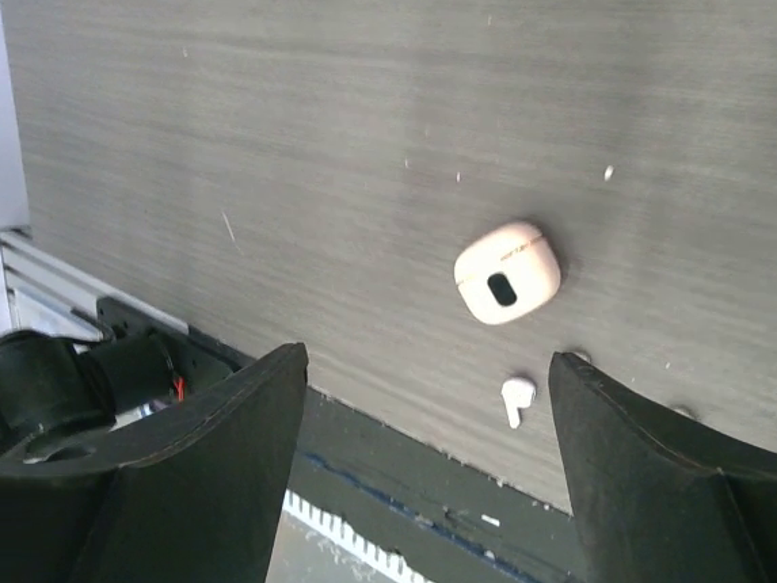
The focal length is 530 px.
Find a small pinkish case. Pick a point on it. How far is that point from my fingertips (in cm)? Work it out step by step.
Where the fingertips would meet: pixel (426, 364), depth ≈ 14.9 cm
Small pinkish case: pixel (509, 273), depth ≈ 25.8 cm
Forward = object depth - fingertip depth = 25.8 - 14.9 = 10.9 cm
Right of the fingertips ≈ 3.8 cm
Down from the fingertips ≈ -3.1 cm
Straight-line distance = sqrt(forward^2 + right^2 + down^2) = sqrt(10.9^2 + 3.8^2 + (-3.1)^2) = 12.0 cm
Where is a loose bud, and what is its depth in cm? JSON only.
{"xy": [515, 400], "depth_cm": 28.8}
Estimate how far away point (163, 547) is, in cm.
7.1
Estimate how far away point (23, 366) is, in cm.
36.0
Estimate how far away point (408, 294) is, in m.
0.32
